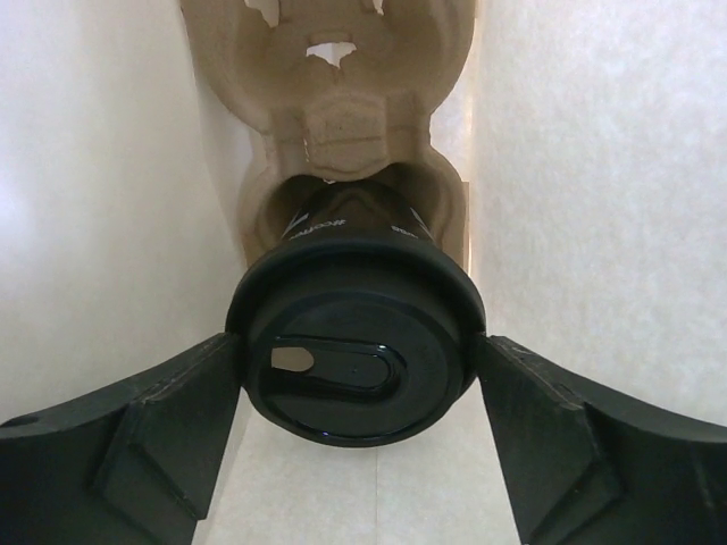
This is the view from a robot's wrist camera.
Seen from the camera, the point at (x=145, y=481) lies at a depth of 8.7 centimeters.
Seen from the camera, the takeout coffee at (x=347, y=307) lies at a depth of 12.2 centimeters.
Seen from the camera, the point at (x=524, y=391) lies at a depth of 11.1 centimeters.
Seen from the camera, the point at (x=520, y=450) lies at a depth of 11.4 centimeters.
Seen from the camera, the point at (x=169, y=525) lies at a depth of 9.8 centimeters.
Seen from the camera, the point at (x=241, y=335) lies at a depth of 13.9 centimeters.
